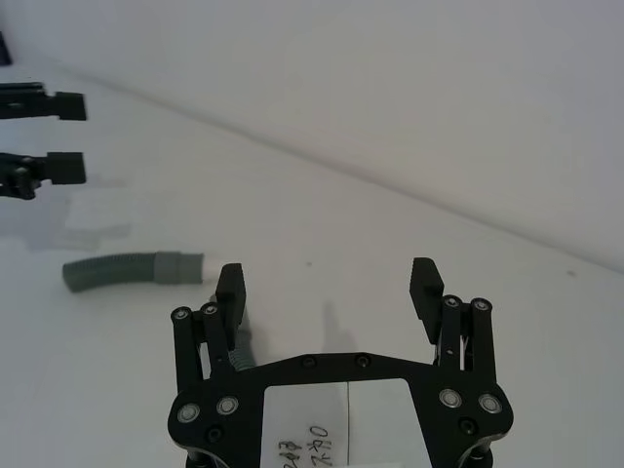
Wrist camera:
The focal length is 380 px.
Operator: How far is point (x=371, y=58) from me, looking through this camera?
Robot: Approximately 372 millimetres.
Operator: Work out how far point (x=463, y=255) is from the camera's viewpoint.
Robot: Approximately 382 millimetres.
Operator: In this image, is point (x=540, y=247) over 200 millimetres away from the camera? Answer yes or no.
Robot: Yes.
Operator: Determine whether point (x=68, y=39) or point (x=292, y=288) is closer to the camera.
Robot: Point (x=292, y=288).
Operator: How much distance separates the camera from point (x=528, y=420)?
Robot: Approximately 265 millimetres.
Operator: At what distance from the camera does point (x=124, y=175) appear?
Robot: Approximately 405 millimetres.
